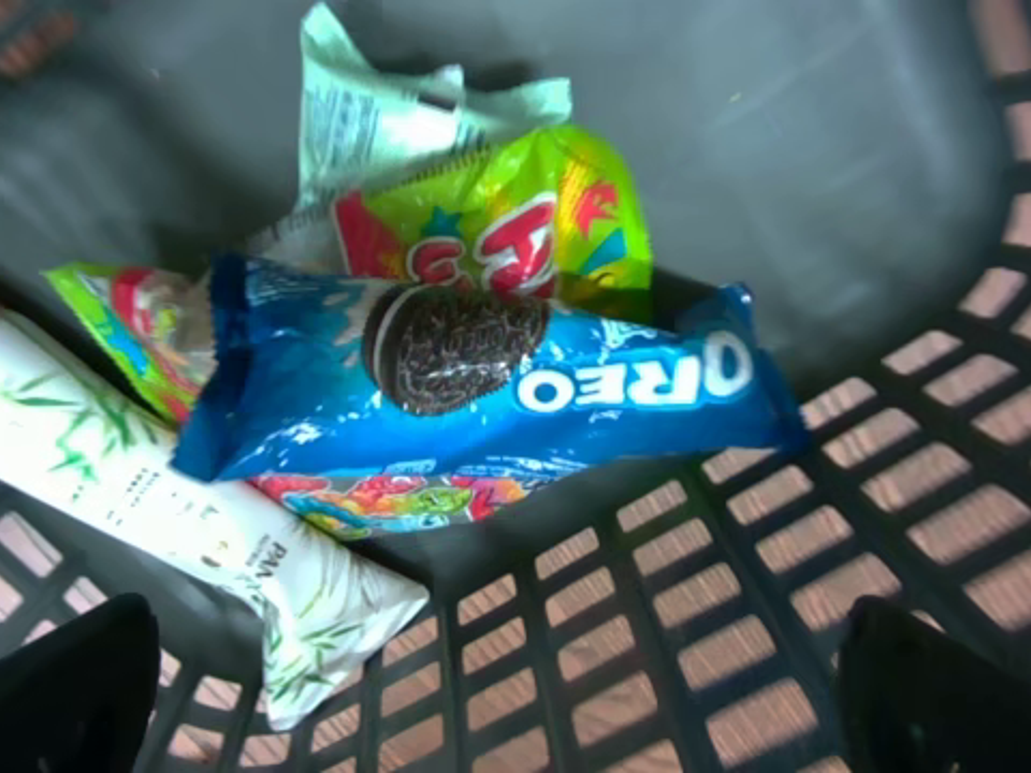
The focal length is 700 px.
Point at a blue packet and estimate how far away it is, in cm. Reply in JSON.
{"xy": [383, 378], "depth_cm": 17.0}
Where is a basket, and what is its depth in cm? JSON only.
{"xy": [903, 153], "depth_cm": 23.6}
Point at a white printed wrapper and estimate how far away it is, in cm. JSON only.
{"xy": [5, 404], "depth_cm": 21.3}
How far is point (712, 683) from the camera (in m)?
0.191
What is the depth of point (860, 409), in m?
0.234
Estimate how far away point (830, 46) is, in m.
0.225
